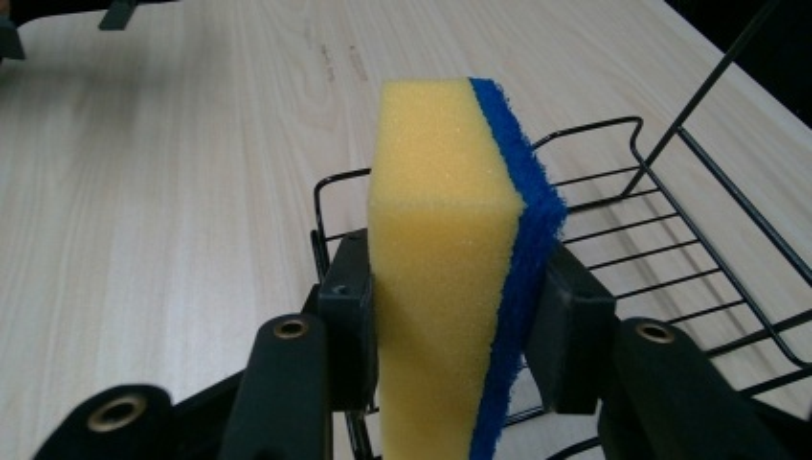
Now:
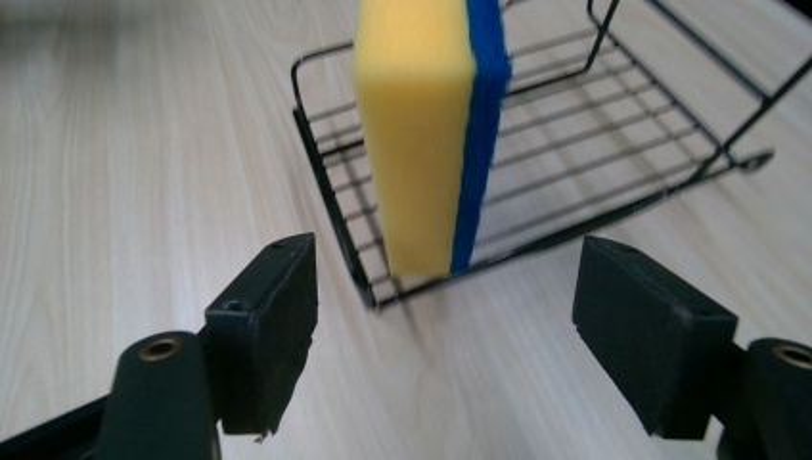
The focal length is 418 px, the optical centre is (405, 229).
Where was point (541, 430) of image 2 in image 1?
out of view
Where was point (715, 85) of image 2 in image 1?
[757, 229]
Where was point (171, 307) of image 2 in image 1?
hidden
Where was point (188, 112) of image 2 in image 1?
[203, 195]
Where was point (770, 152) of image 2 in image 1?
out of view
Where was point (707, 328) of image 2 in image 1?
on the gripper
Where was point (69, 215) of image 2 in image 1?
[63, 305]
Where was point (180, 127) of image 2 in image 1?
[193, 213]
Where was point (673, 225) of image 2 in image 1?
hidden
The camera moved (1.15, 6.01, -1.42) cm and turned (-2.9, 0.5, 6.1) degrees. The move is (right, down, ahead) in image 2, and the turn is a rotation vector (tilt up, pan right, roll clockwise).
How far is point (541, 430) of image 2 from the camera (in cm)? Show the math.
In image 1: out of view, so can't triangulate
Estimated depth ≈ 18.1 cm
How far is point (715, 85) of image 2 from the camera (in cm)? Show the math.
In image 1: (757, 229)
Lens distortion: small
Corrected for the turn = (757, 229) rotated by (2.9, -0.5, -6.1) degrees = (749, 171)
Shift in y = 171 - 85 = 86 px
Pixels from centre = 171 - 229 = -58 px
Depth = (focal length · move down - pixels from centre · move ahead) / shift = (418 · 6.01 - (-58) · (-1.42)) / 86 = (2512.18 - 82.36) / 86 = 2429.82 / 86 = 28.3 cm
